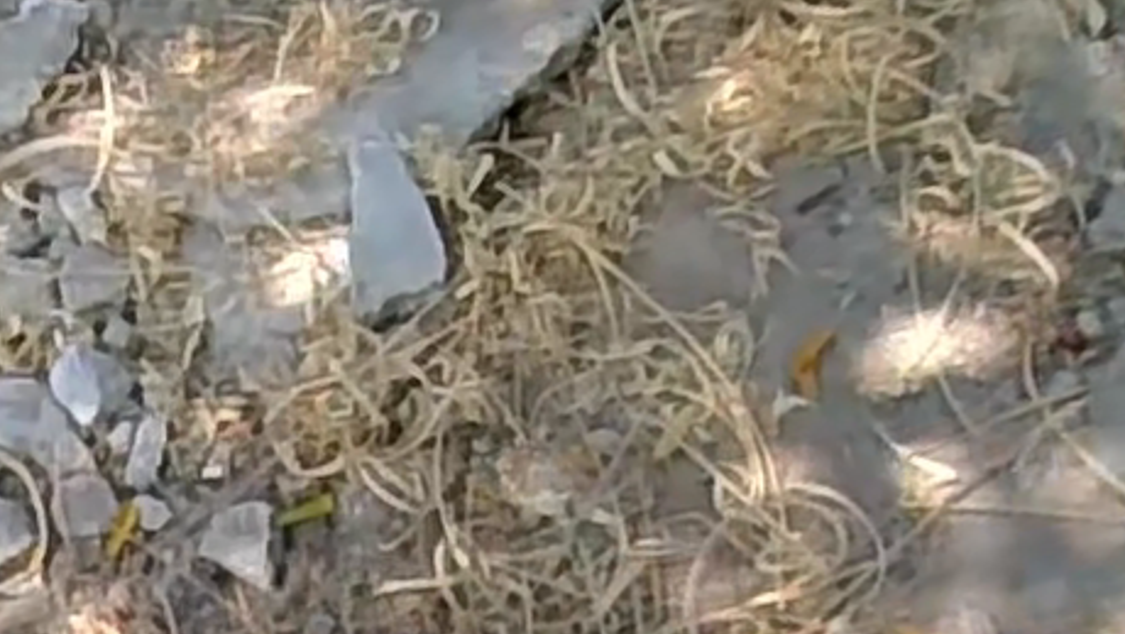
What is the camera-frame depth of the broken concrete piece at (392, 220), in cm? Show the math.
Edges: (383, 138), (383, 321)
True span across the line of sight ≈ 12.8 cm
Span in the image = 321 − 138 = 183 px
Focal length ≈ 1620 px
Depth = focal length × true span / span in the image = 1620 × 12.8 / 183 = 113.3 cm
